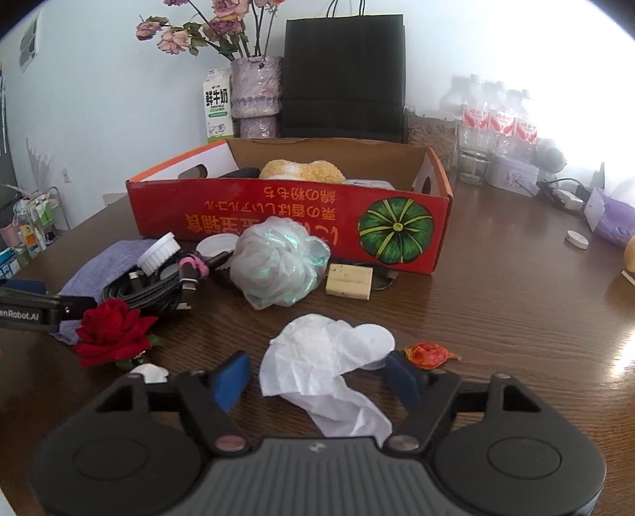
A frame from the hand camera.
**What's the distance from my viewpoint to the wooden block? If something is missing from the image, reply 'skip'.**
About 21.2cm.

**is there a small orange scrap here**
Yes.

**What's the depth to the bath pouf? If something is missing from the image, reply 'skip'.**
About 18.4cm.

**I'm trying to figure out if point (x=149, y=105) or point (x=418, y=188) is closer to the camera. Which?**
Point (x=418, y=188).

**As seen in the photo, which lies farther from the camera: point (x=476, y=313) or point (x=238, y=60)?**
Point (x=238, y=60).

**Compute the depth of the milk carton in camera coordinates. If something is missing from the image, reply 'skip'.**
About 60.3cm.

